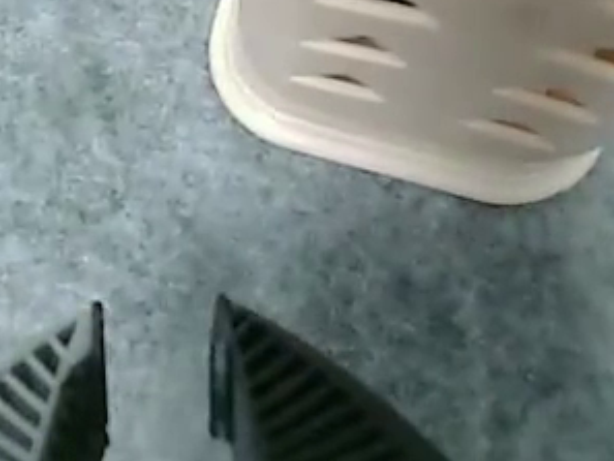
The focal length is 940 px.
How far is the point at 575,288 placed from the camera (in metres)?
0.16

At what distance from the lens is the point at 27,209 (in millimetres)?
145

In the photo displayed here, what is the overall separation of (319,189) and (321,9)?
47 mm

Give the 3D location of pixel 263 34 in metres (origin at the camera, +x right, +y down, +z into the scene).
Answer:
(-0.006, -0.026, 0.124)

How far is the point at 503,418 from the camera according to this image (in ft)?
0.51

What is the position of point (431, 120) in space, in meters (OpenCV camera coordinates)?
(0.018, -0.016, 0.138)

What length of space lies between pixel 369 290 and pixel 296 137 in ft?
0.09

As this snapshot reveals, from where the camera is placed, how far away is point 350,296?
15.2 cm

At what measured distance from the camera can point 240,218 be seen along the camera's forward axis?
0.15 meters

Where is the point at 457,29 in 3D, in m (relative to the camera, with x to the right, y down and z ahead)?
(0.017, -0.022, 0.106)

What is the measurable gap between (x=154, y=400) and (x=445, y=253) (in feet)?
0.17

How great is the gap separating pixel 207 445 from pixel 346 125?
0.05 meters

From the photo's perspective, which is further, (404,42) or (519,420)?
(519,420)

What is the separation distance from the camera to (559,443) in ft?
0.51

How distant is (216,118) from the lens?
151mm

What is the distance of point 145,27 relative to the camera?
0.492ft

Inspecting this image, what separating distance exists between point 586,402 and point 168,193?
0.240ft

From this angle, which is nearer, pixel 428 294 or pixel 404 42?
pixel 404 42

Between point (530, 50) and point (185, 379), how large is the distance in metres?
0.07

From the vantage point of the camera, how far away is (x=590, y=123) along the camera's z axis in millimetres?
123
